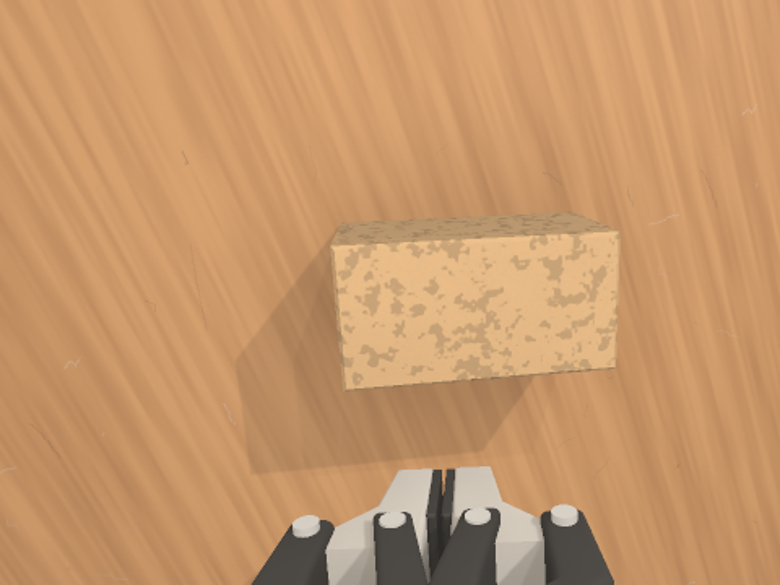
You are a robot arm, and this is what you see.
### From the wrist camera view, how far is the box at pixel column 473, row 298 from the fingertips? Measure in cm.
approx. 4.8 cm

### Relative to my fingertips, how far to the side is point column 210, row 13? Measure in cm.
left: 5.5 cm

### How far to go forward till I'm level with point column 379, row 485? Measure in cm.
approx. 4.3 cm

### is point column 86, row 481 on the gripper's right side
no

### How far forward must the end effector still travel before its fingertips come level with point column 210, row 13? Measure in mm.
approx. 29 mm

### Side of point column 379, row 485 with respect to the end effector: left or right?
left

